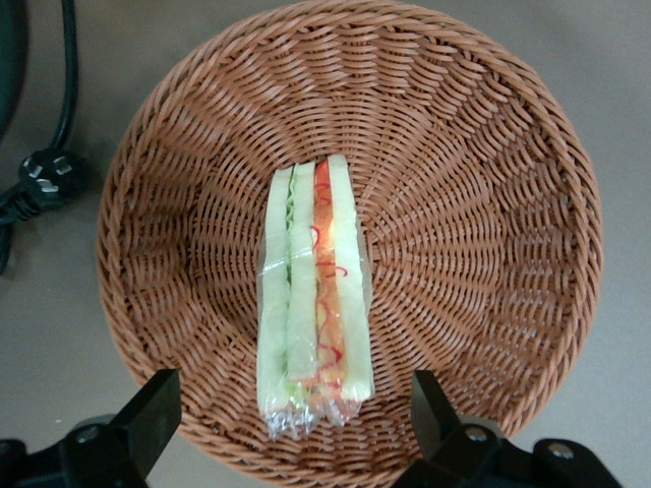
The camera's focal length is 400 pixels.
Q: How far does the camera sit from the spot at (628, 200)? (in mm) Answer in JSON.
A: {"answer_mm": 283}
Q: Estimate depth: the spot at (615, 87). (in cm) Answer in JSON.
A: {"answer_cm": 27}
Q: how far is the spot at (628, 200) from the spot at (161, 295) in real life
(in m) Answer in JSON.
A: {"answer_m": 0.33}
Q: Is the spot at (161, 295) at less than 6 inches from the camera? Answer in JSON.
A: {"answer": false}
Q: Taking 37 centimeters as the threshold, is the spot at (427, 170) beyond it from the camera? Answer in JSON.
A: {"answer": false}
